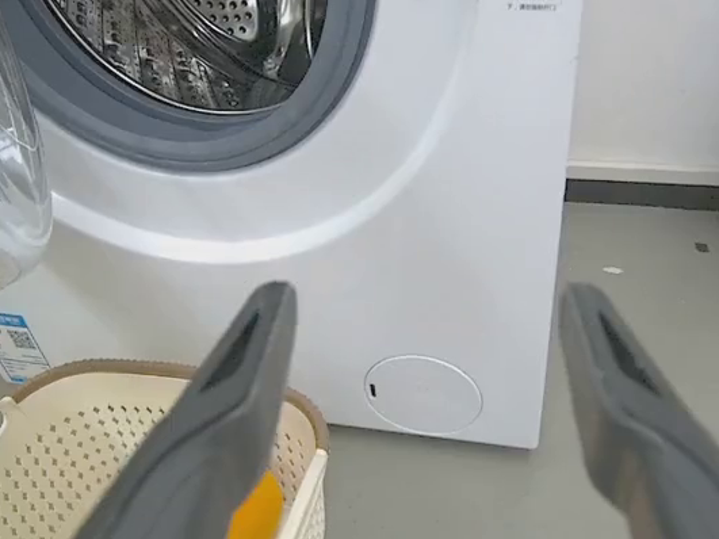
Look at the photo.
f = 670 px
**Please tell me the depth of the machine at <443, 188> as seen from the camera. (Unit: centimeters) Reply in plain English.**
From where the picture was taken, the machine at <443, 188> is about 48.5 centimeters away.

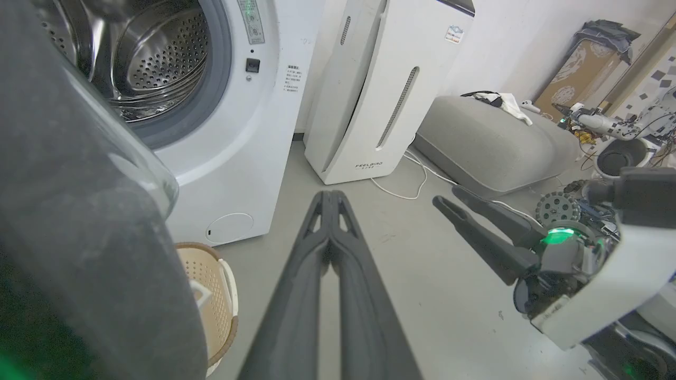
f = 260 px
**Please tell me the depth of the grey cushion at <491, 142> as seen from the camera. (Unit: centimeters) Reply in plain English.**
From where the picture was taken, the grey cushion at <491, 142> is about 117.2 centimeters away.

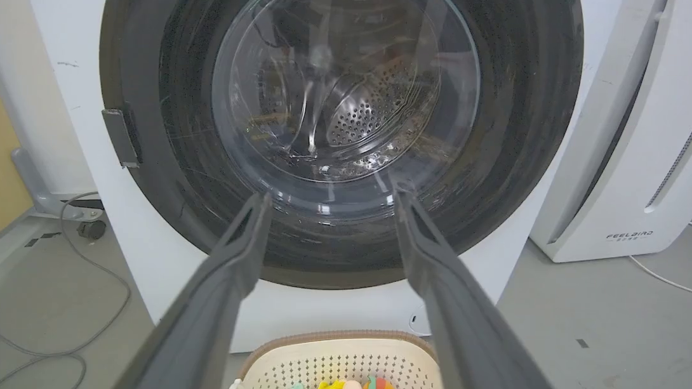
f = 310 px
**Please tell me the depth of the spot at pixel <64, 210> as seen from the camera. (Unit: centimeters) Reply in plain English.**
From where the picture was taken, the spot at pixel <64, 210> is about 87.4 centimeters away.

